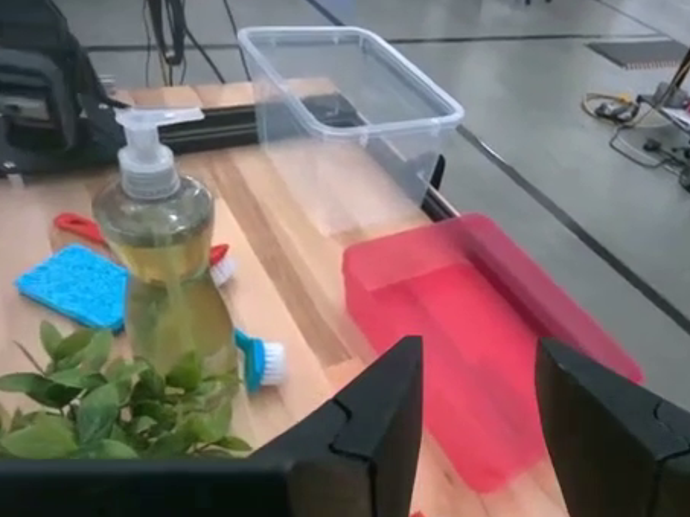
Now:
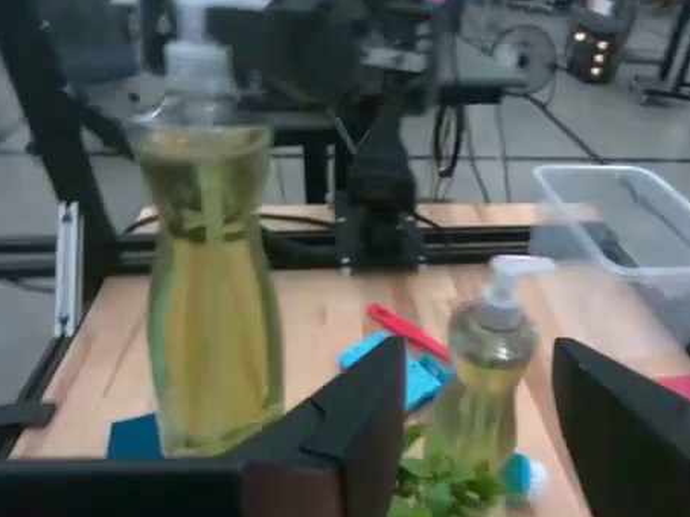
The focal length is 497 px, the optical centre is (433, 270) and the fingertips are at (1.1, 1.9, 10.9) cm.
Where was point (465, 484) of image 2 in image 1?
[157, 380]
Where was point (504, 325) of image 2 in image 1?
[162, 193]
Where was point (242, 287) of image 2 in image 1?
out of view
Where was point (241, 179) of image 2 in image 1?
out of view
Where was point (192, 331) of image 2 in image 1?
out of view
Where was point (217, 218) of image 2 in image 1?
out of view
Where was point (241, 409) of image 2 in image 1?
out of view
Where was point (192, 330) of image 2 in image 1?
out of view
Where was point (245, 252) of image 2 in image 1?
out of view
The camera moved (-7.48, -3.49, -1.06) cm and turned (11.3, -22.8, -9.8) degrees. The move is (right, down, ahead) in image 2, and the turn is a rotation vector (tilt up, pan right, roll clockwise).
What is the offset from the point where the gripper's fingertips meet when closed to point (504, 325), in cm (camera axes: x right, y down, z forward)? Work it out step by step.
Same point in image 1: (162, 193)
Lens distortion: small
Without the rotation = (162, 193) rotated by (-11.3, 22.8, 9.8) degrees = (391, 272)
Parallax in x = 391 − 504 = -113 px
Pixels from centre = 391 − 433 = -42 px
Depth = (focal length × move right − pixels from centre × move ahead) ÷ parallax = (497 × (-7.48) − (-42) × (-1.06)) ÷ (-113) = (-3717.56 − 44.52) ÷ (-113) = -3762.08 ÷ (-113) = 33.3 cm
Right of the camera = (x − centre x) × depth ÷ focal length = (504 − 433) × 33.3 ÷ 497 = 4.8 cm
Down from the camera = (y − centre y) × depth ÷ focal length = (325 − 270) × 33.3 ÷ 497 = 3.7 cm
Offset = (right, down, depth) − fingertips = (4.8, 3.7, 33.3) − (1.1, 1.9, 10.9) = (3.7, 1.8, 22.4) cm
Between the fingers? no
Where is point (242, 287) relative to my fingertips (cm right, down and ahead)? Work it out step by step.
Same point in image 1: out of view, so can't triangulate
Estimated depth ≈ 27.0 cm
Right of the camera = (x − centre x) × depth ÷ focal length = (242 − 433) × 27.0 ÷ 497 = -10.4 cm
Down from the camera = (y − centre y) × depth ÷ focal length = (287 − 270) × 27.0 ÷ 497 = 0.9 cm
Offset = (right, down, depth) − fingertips = (-10.4, 0.9, 27.0) − (1.1, 1.9, 10.9) = (-11.5, -1.0, 16.1) cm
Between the fingers? no
